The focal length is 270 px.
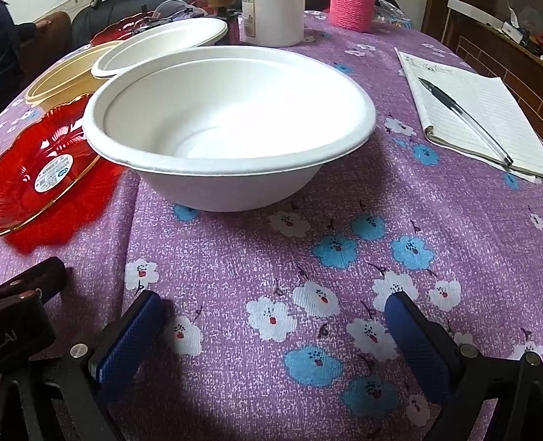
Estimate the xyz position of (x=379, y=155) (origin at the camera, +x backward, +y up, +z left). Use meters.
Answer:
(-0.166, 0.044, -0.073)

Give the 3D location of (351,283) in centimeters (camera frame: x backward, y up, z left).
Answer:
(-11.7, -2.9, -3.7)

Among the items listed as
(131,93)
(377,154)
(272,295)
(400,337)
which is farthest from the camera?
(377,154)

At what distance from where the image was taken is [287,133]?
0.167m

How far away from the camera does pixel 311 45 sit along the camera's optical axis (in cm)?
29.9

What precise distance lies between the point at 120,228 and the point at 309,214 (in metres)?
0.106

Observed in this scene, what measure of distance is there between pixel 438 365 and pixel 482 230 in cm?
11.5

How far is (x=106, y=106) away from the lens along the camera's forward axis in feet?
0.386

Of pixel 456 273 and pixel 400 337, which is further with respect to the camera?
pixel 456 273

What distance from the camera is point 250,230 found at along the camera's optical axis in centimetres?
13.4

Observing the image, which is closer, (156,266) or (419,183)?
(156,266)

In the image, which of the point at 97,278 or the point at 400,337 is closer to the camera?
the point at 400,337

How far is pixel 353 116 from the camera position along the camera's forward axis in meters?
0.113

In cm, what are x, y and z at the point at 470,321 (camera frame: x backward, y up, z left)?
(-10.0, -5.2, -10.0)

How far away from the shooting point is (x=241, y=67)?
0.171 m

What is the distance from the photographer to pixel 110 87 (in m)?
0.121

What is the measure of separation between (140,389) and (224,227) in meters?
0.090

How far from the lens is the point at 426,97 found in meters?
0.210

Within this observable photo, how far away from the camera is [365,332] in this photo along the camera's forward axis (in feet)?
0.339

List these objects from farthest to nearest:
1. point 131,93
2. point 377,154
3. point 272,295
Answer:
point 377,154 → point 131,93 → point 272,295

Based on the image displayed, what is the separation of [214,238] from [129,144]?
0.073 m

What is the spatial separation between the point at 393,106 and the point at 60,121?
31.5 cm

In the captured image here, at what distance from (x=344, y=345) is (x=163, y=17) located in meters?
0.406
